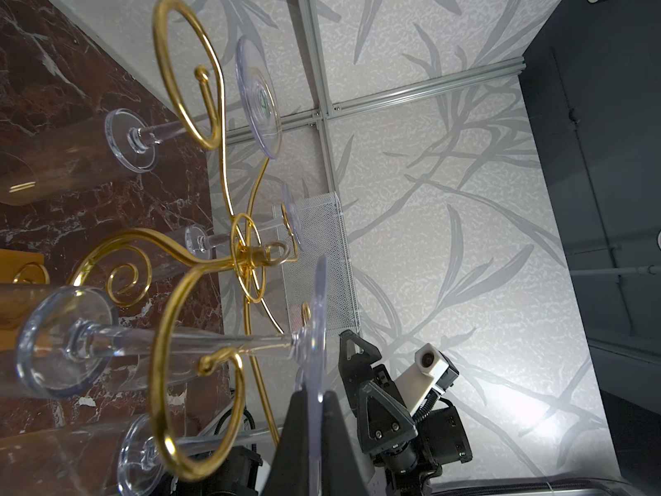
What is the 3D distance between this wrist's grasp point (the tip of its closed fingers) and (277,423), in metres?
0.839

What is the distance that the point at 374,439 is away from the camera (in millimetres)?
327

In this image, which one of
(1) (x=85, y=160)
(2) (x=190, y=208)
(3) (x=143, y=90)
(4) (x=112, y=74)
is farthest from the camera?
(2) (x=190, y=208)

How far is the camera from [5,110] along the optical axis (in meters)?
0.317

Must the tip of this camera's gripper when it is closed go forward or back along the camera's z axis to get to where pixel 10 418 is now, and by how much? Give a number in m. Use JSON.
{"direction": "forward", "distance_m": 0.186}

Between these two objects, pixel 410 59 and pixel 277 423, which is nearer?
pixel 410 59

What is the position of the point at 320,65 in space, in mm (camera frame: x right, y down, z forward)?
(-26, -410, 668)

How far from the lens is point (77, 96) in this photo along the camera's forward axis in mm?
419

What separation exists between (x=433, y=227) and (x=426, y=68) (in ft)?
1.349

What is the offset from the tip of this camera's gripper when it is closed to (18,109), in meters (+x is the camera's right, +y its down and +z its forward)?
(-0.392, -0.216, 0.238)

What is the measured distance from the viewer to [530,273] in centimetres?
77.9

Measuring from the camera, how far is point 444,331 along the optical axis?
0.786 m

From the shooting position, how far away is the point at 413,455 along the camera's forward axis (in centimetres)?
40.4

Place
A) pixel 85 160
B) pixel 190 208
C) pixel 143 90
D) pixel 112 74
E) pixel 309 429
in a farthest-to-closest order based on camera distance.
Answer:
pixel 190 208, pixel 143 90, pixel 112 74, pixel 85 160, pixel 309 429

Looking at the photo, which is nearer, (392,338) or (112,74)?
(112,74)

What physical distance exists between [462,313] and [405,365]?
20.7cm

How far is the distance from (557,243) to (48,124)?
1094 millimetres

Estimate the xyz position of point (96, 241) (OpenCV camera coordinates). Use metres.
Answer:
(-0.365, -0.010, 0.412)

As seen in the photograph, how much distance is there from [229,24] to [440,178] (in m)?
0.637

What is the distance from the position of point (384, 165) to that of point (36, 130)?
75.1cm

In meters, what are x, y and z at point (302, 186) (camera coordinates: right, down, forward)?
(-0.091, -0.178, 0.863)

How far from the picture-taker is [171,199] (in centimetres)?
61.7

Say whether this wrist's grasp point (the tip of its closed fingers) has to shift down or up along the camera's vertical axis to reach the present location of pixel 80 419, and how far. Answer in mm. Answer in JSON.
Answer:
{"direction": "down", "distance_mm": 161}

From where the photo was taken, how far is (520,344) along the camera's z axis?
765 millimetres

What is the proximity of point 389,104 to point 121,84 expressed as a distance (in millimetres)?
683

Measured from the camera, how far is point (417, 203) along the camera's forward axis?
828 millimetres

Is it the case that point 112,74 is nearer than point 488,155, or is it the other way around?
point 112,74
